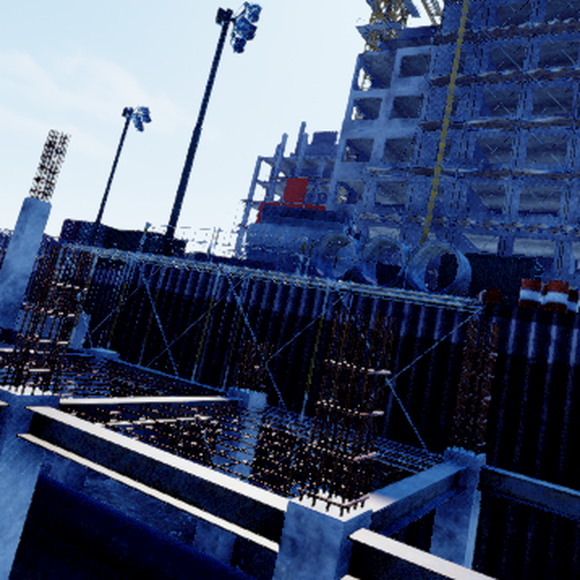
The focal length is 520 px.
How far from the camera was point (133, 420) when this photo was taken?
8799 mm

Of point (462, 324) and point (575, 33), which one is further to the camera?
point (575, 33)

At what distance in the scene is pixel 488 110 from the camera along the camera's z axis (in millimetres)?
42133

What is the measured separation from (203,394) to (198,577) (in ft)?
15.1

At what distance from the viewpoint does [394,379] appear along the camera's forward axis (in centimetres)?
1457

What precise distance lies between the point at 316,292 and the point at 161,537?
874 cm

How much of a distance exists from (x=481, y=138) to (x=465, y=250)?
30.4ft

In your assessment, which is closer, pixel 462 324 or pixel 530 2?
pixel 462 324

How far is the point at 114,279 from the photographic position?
113 feet

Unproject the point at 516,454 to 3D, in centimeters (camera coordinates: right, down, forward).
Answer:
(559, 398, 1252)

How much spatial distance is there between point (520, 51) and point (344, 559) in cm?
4510

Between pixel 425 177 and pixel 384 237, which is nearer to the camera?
pixel 384 237

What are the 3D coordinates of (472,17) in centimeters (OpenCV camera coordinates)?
(1638, -2452, 4239)

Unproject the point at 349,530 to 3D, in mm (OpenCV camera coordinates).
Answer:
(578, 2140, 4903)

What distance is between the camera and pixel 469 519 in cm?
883

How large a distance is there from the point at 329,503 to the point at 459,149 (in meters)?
39.2

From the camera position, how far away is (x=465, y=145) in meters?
39.1

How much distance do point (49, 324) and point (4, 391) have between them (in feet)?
58.2

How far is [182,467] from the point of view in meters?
6.17

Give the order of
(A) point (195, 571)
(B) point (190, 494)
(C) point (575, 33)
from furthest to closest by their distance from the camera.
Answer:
(C) point (575, 33) > (A) point (195, 571) > (B) point (190, 494)

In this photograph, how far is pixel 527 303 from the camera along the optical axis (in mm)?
13695

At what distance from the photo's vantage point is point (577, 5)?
37.5 metres

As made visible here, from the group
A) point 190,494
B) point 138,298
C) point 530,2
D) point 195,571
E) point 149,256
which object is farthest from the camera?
point 530,2
